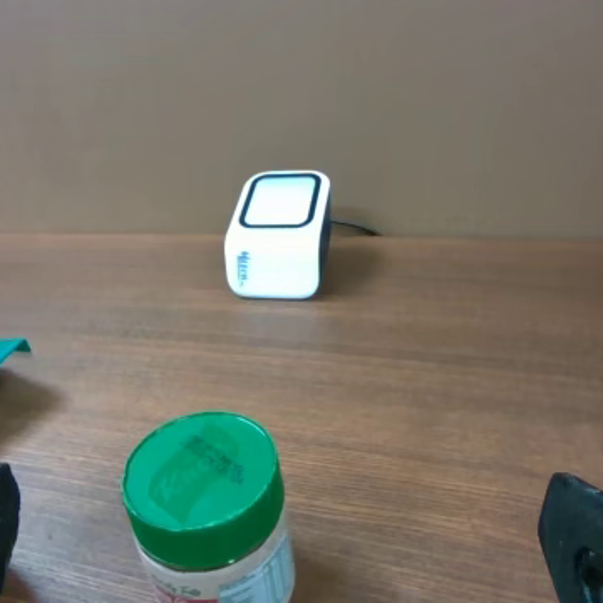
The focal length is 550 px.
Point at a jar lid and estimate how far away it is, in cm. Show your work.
Pixel: (201, 486)
Endpoints: (128, 510), (279, 472)
Span in the image = sqrt((279 - 128)**2 + (510 - 472)**2) = 156 px
Actual span ~ 6.0 cm
Depth = focal length * actual span / span in the image = 550 * 6.0 / 156 = 21.2 cm
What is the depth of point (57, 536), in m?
0.303
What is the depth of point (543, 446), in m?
0.328
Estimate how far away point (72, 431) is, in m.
0.384
